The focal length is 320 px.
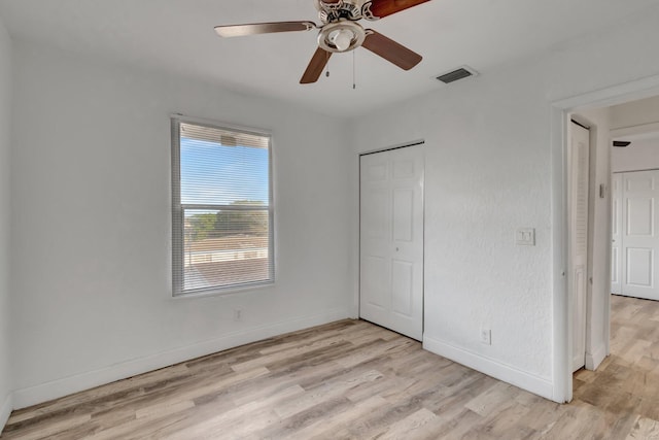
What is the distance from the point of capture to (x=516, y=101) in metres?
2.42

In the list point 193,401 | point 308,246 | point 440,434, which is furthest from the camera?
point 308,246

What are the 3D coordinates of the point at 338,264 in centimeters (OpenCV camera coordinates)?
(11, 55, 391)

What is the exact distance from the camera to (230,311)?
3.08 metres

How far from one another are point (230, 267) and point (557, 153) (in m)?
2.87

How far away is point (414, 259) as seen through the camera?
10.9 ft

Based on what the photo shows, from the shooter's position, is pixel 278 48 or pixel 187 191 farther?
pixel 187 191

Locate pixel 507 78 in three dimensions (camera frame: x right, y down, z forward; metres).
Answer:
(1.39, -1.11, 2.48)

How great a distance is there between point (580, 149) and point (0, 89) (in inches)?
162

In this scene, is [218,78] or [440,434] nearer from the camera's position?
[440,434]

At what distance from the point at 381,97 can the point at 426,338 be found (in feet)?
8.02

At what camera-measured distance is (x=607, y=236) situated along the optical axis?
2863mm

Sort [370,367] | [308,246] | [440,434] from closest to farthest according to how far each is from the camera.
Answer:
[440,434]
[370,367]
[308,246]

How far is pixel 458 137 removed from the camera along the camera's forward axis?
2.80 meters

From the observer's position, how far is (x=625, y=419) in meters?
2.00

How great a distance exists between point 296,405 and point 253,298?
1275mm

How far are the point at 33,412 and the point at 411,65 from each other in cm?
325

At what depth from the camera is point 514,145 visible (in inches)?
96.0

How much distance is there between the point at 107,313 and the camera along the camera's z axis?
2.46 m

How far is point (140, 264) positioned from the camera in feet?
8.50

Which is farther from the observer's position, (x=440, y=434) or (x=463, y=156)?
(x=463, y=156)

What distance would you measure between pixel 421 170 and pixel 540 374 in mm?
1954

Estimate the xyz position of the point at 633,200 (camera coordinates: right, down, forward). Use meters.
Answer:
(4.85, -0.31, 5.04)
